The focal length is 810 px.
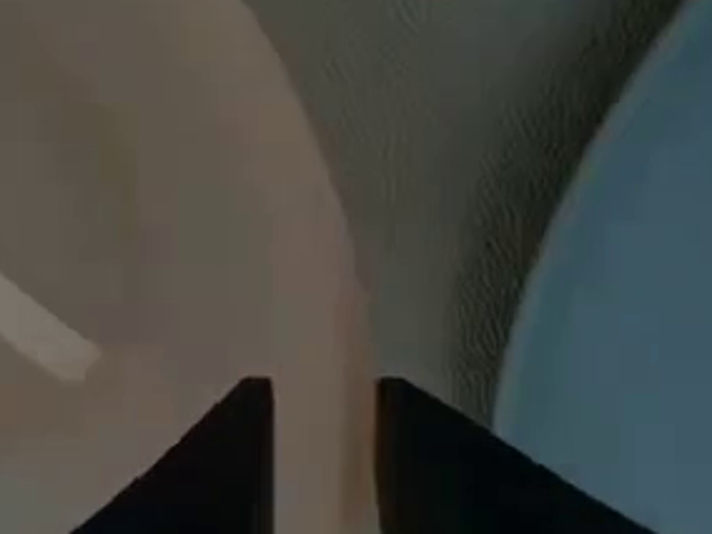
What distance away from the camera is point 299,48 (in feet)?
0.451

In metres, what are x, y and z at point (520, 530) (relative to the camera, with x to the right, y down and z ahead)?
(0.013, 0.021, 0.067)

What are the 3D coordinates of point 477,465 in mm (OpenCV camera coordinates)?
(11, 19, 80)

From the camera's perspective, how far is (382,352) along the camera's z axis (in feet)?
0.511

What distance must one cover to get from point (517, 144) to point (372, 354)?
0.152 ft

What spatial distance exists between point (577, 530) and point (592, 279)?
0.088 meters

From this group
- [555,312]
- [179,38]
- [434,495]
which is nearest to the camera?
[434,495]

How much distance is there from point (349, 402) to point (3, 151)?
0.260 ft

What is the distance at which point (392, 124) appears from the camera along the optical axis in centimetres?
14.3

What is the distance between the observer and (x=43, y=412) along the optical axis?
0.158m

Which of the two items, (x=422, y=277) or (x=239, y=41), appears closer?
(x=239, y=41)

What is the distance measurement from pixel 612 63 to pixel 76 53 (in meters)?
0.088

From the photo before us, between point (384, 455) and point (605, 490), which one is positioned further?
point (605, 490)

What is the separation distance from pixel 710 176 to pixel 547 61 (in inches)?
1.34

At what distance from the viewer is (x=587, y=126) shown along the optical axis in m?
0.142

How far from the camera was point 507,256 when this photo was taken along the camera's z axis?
0.494 ft

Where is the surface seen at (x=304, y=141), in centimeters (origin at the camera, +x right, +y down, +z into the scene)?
(-0.9, -2.1, 13.9)

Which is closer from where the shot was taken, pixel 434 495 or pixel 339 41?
pixel 434 495

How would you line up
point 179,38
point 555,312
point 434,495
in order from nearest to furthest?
point 434,495 → point 179,38 → point 555,312

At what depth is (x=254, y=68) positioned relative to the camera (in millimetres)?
133

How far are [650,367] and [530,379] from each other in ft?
0.073

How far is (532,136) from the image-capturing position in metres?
0.143

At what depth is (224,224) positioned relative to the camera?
14.2 centimetres
